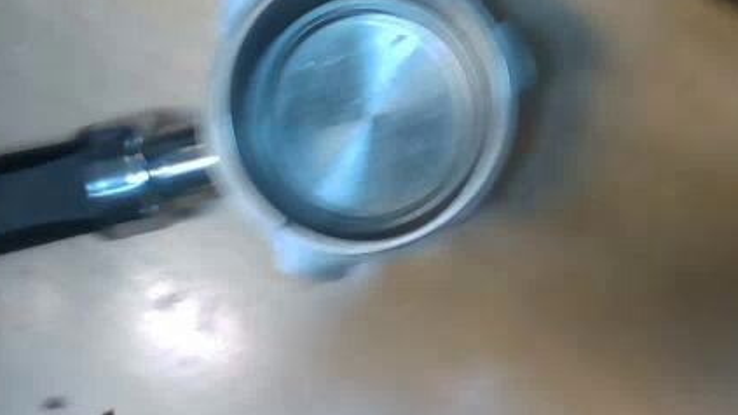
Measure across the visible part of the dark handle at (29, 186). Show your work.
Physical size: about 2.0 cm
Opposite edges: (20, 151), (43, 241)
Apparent size = sqrt((43 - 20)^2 + (241 - 151)^2) = 93 px
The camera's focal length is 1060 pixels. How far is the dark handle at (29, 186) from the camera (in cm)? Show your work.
Depth = focal length * physical size / apparent size = 1060 * 2.0 / 93 = 22.8 cm
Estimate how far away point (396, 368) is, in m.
0.250
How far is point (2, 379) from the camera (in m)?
0.256
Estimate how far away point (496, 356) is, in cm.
24.8
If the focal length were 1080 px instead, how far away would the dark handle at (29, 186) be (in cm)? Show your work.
Depth = focal length * physical size / apparent size = 1080 * 2.0 / 93 = 23.2 cm
